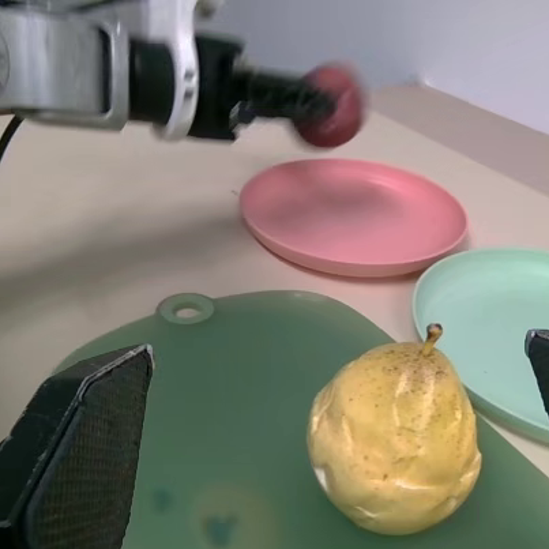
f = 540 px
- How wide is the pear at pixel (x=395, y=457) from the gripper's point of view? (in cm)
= 6.7
